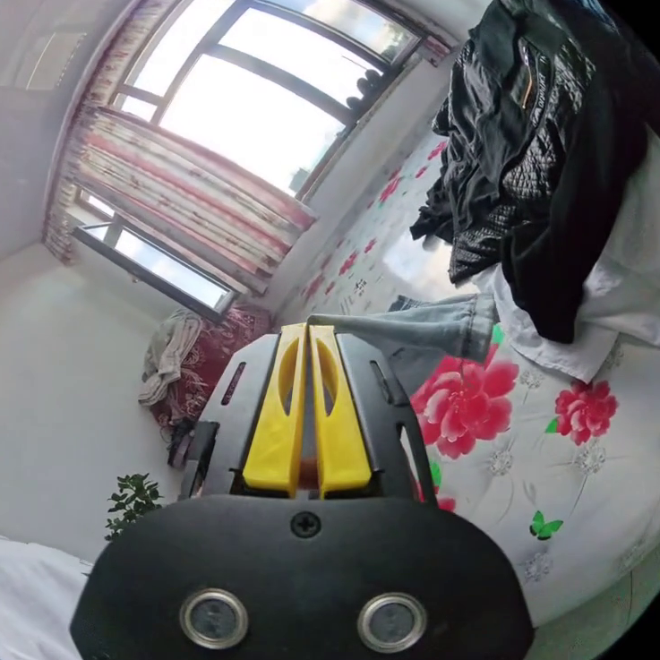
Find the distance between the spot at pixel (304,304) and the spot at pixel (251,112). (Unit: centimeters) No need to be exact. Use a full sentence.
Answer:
Measured in 3D, the distance from the spot at pixel (304,304) to the spot at pixel (251,112) is 175 cm.
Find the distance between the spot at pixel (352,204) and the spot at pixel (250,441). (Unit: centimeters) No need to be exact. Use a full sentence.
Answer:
Measured in 3D, the distance from the spot at pixel (352,204) to the spot at pixel (250,441) is 225 cm.
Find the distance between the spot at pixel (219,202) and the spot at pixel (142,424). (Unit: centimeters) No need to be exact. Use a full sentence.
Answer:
Measured in 3D, the distance from the spot at pixel (219,202) to the spot at pixel (142,424) is 183 cm.
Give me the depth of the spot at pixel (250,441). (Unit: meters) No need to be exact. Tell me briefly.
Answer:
The depth of the spot at pixel (250,441) is 0.07 m.
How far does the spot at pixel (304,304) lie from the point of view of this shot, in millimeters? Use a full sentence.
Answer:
Along the camera's viewing axis, the spot at pixel (304,304) is 1831 mm out.
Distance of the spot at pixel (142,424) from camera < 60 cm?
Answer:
No
